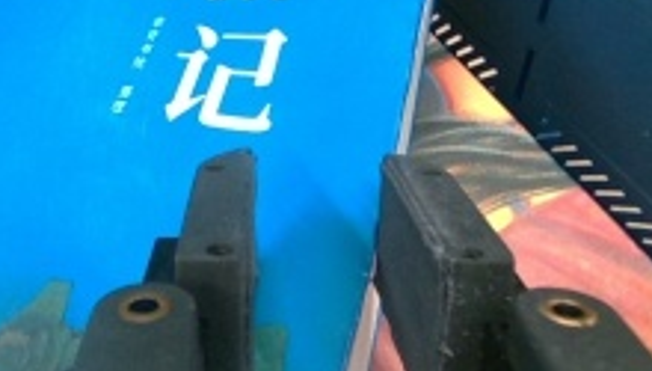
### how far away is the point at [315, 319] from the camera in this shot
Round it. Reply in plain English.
The camera is separated from the point at [315, 319] by 9 cm.

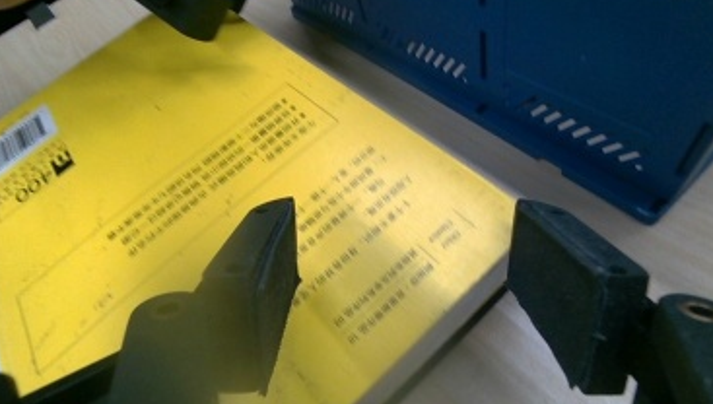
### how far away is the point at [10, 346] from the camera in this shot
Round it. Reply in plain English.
The camera is separated from the point at [10, 346] by 13 cm.

